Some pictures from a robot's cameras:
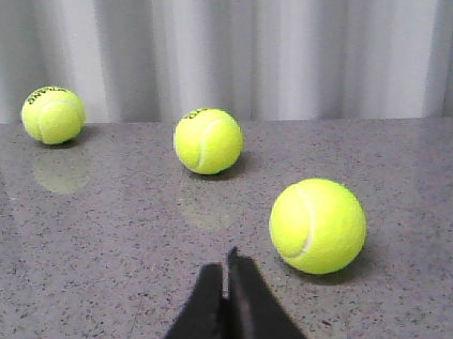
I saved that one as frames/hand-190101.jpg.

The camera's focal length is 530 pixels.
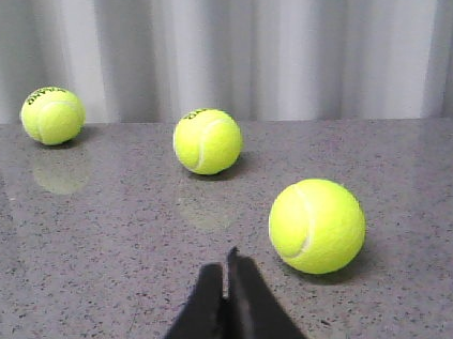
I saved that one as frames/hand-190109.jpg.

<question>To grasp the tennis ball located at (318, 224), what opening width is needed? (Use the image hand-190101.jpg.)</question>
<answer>6.7 centimeters</answer>
